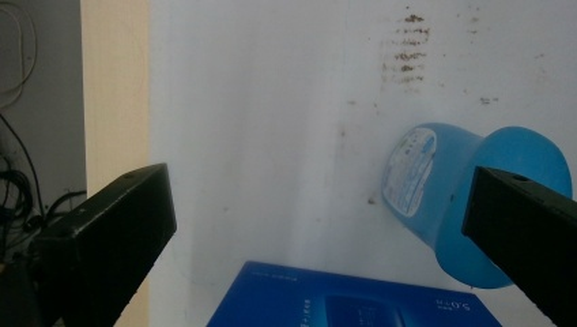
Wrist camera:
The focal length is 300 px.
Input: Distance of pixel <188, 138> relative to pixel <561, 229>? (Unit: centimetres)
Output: Around 31.0 centimetres.
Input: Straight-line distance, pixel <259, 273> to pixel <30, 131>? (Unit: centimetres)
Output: 126.9 centimetres
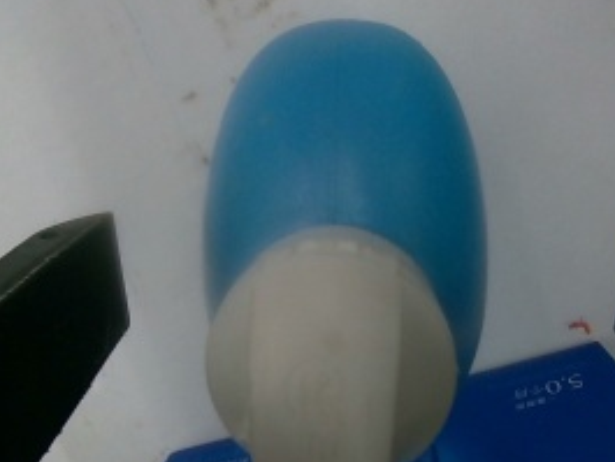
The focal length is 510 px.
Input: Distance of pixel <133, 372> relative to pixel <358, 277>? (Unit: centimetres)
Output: Around 26.2 centimetres.
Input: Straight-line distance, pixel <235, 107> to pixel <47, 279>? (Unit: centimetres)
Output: 4.4 centimetres
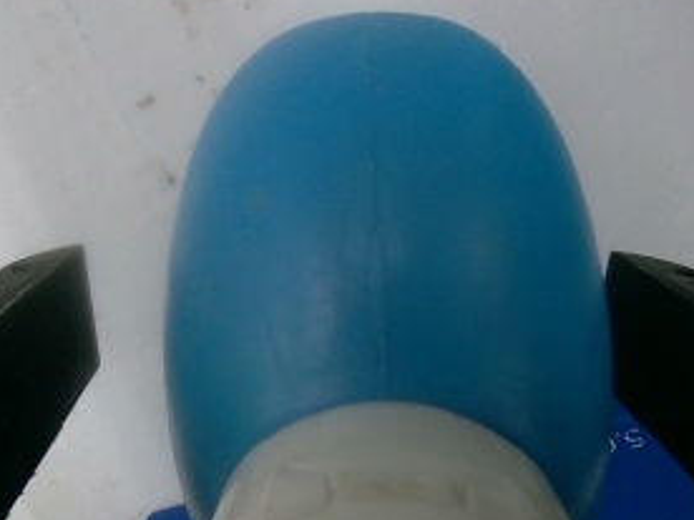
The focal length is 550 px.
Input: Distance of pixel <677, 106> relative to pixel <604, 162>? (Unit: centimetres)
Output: Around 2.9 centimetres.
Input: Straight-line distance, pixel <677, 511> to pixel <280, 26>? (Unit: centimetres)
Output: 20.9 centimetres
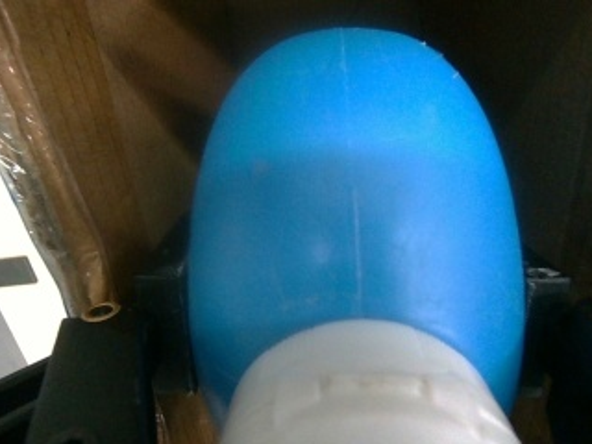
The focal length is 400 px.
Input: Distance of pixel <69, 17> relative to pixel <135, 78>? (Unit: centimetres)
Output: Around 2.4 centimetres.
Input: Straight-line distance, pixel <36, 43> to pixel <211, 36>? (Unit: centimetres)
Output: 11.1 centimetres
